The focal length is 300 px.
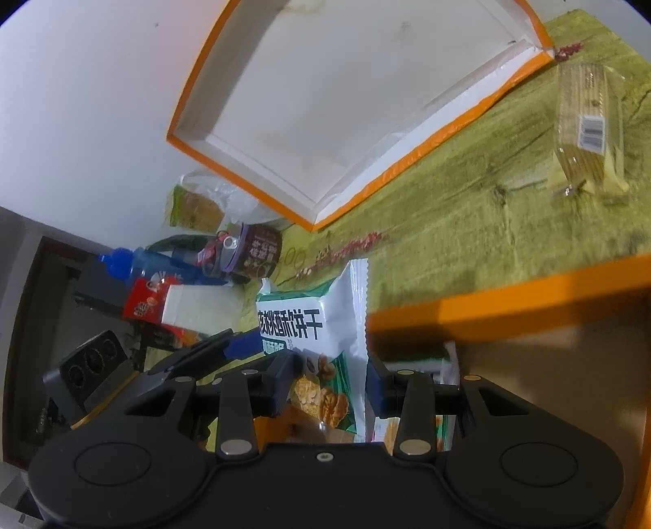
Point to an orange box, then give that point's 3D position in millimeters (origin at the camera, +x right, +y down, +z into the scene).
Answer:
[509,301], at (104, 9, 151)

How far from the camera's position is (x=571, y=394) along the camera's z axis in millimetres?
139

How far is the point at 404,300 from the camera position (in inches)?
11.35

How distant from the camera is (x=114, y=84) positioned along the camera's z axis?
0.31 m

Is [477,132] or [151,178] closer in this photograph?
[477,132]

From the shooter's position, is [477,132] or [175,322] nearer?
[477,132]

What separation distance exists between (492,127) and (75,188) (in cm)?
86.5

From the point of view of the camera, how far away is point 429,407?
73 mm

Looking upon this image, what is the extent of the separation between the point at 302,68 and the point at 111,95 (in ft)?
1.10

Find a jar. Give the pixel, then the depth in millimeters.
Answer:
[256, 248], 525 millimeters

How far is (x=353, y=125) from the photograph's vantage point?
340 millimetres

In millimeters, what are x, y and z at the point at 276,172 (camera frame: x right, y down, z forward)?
(-72, -166, 419)

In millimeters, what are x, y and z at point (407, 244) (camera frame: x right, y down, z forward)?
(84, -43, 306)

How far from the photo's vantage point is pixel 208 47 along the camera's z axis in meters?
0.24

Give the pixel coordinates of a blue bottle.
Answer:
[134,260]

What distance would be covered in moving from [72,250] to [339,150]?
3830 millimetres

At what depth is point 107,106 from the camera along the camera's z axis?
35.0 centimetres

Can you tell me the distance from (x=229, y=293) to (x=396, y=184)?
16.82 inches

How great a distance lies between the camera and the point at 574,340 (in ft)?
0.49

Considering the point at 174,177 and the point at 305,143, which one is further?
the point at 174,177
